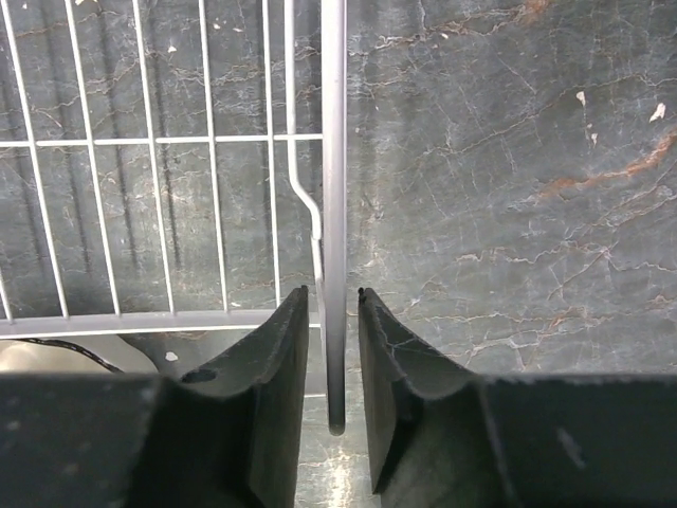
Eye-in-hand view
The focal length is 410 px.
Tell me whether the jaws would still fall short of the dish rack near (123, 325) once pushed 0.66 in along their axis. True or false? True.
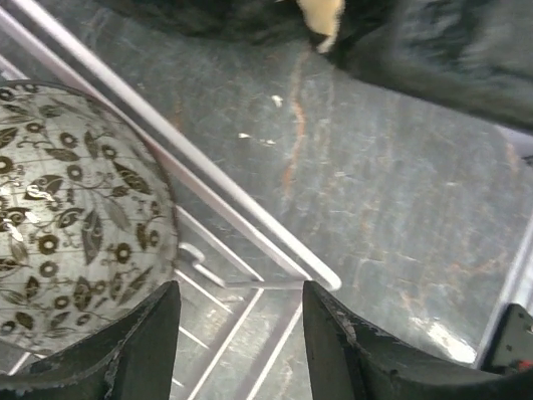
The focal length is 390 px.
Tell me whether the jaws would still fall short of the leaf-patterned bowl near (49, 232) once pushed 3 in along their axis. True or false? False.
